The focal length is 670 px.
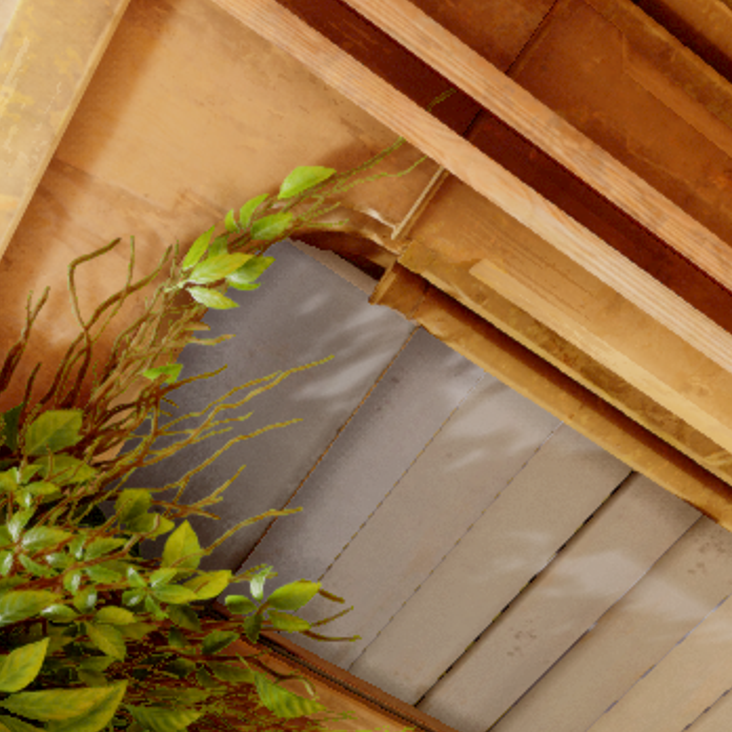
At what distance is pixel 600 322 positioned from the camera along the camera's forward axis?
61.7 inches

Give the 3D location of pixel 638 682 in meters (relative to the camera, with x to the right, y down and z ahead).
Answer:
(0.93, 1.07, 2.30)

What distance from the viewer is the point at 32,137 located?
1.44m

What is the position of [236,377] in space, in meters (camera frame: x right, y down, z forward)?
(-0.35, 0.03, 1.85)

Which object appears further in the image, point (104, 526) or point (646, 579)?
point (646, 579)

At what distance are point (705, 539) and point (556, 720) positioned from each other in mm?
856

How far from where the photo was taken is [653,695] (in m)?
2.32

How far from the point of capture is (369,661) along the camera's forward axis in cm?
233

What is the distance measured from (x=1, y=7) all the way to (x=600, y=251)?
1221mm

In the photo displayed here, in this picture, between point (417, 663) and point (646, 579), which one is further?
point (417, 663)

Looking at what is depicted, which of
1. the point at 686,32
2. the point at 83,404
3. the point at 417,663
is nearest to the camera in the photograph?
the point at 686,32

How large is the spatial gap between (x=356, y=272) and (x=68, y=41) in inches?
31.6

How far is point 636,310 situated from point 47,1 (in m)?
1.40

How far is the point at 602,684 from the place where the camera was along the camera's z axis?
2.31 meters

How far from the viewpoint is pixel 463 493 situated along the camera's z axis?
2.06 meters

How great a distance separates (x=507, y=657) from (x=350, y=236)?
1.52 m

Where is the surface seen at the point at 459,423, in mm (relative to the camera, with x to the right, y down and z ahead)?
(278, 164, 1967)

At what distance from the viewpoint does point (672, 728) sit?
7.78ft

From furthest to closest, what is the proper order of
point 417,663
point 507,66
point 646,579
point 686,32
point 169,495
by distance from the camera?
point 417,663 > point 646,579 > point 169,495 > point 686,32 > point 507,66

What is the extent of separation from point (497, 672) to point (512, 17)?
201 cm

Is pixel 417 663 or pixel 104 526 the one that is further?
pixel 417 663

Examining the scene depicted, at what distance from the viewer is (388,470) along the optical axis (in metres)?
2.04

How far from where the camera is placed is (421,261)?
1639mm
